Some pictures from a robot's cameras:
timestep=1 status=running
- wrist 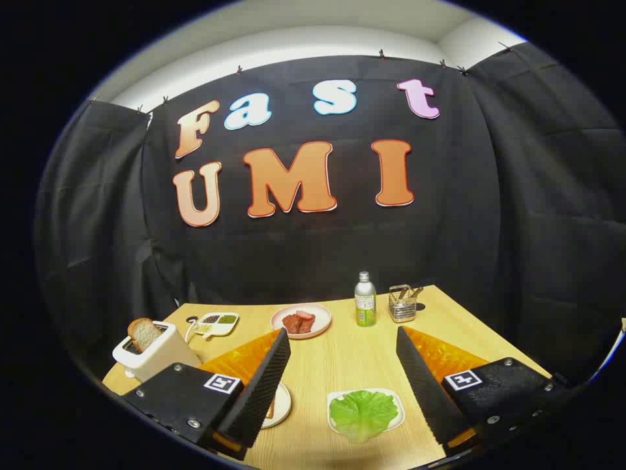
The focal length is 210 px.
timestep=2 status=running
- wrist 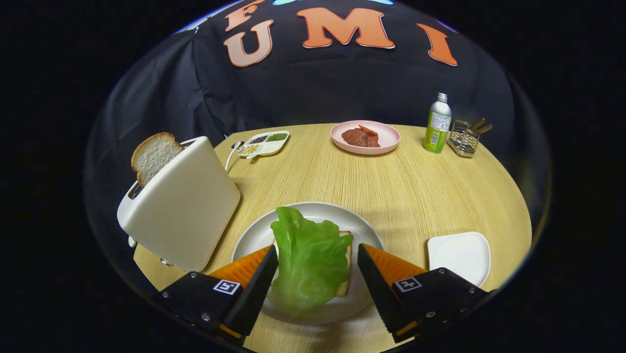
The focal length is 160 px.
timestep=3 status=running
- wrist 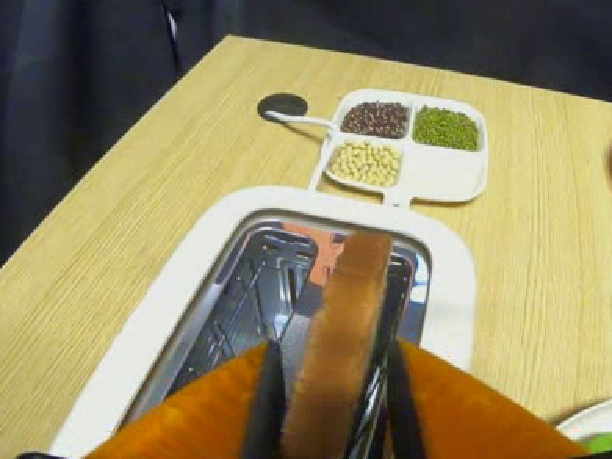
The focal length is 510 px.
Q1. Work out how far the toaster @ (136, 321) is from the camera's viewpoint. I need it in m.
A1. 0.178 metres

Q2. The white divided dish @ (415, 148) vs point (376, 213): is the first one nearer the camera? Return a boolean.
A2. false

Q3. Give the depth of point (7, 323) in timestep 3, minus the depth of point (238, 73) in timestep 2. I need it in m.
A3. -0.212 metres

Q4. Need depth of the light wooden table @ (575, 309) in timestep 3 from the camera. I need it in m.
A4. 0.354 metres

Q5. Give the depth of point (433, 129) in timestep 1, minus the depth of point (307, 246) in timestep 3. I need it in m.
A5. 0.471 metres

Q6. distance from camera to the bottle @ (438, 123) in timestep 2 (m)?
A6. 0.290 metres

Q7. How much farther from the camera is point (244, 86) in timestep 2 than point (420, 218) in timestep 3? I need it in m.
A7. 0.415 metres

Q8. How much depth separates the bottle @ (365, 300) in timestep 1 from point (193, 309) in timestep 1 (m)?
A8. 0.224 metres

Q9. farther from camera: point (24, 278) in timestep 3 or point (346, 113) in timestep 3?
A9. point (346, 113) in timestep 3

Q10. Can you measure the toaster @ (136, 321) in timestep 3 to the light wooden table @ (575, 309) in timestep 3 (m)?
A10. 0.320 metres

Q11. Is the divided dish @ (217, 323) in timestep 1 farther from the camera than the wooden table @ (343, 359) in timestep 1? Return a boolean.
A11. true

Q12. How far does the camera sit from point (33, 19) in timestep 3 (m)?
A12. 0.645 metres

